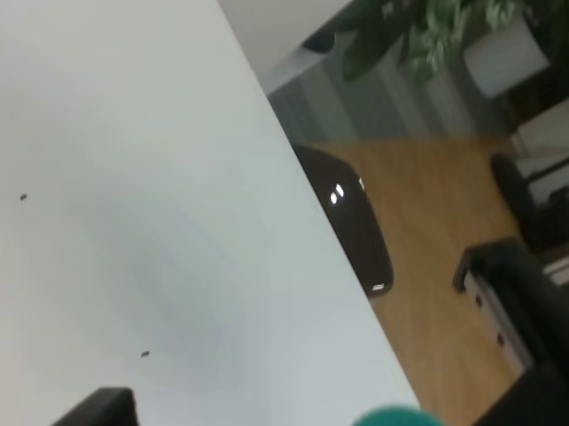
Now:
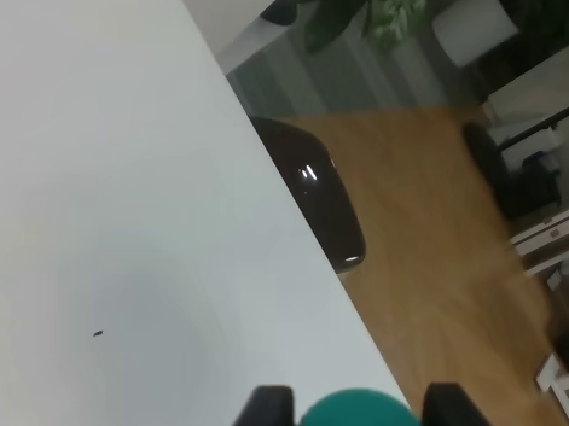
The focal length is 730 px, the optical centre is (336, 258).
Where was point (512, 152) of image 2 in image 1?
[539, 185]
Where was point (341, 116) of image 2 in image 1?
[370, 143]
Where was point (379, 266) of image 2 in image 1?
[403, 293]
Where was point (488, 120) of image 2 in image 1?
[516, 151]
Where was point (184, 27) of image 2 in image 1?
[235, 56]
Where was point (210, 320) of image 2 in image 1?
[252, 343]
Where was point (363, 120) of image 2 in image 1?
[392, 147]
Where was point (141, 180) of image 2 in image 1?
[191, 204]
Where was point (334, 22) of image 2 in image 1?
[371, 52]
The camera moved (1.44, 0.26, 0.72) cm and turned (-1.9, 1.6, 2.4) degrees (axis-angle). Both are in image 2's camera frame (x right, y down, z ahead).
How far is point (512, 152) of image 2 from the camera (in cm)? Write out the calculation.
Same point in image 1: (539, 185)
Lens distortion: small
Without the rotation = (539, 185) rotated by (1.9, -1.6, -2.4) degrees = (514, 153)
Parallax in x = 514 - 512 = 2 px, too small to triangulate
Depth ~ 402.9 cm
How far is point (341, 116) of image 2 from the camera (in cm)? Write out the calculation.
Same point in image 1: (370, 143)
Lens distortion: small
Without the rotation = (370, 143) rotated by (1.9, -1.6, -2.4) degrees = (344, 117)
Parallax in x = 344 - 341 = 3 px, too small to triangulate
Depth ~ 255.3 cm
